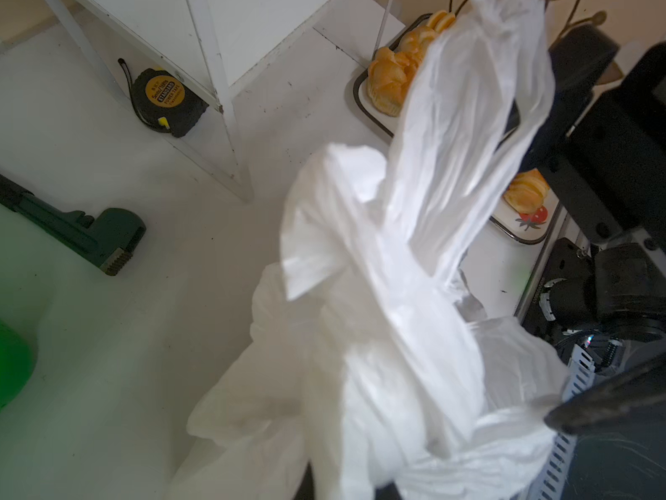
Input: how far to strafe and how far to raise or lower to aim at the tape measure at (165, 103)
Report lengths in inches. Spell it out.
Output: eight inches left, three inches up
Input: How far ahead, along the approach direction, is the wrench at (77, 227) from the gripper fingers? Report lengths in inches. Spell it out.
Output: eight inches
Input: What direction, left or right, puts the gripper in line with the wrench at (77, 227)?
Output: left
